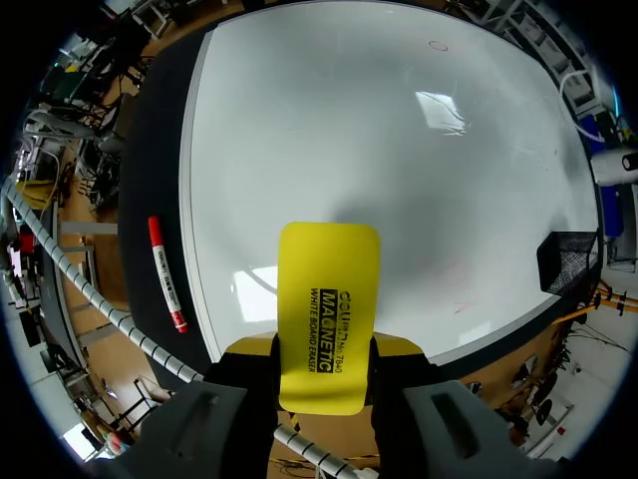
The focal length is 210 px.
Query: Of the yellow eraser at (x=328, y=300) and the spot at (x=306, y=189), which is a longer way from the camera?
Result: The spot at (x=306, y=189), it's more distant.
Query: Measure the straight-line distance from the spot at (x=300, y=317) to the spot at (x=335, y=225). Measure in centimeters.
Result: About 4.4 centimeters apart.
Query: Is the spot at (x=452, y=209) further back in the scene than the spot at (x=300, y=317)?
Result: yes
Query: How much distance separates the camera from the spot at (x=223, y=146) in centimeters?
Result: I'd estimate 18.8 centimeters.
Query: Which of the spot at (x=335, y=225) and the spot at (x=371, y=119) is at the greater distance from the camera?
Result: The spot at (x=371, y=119).
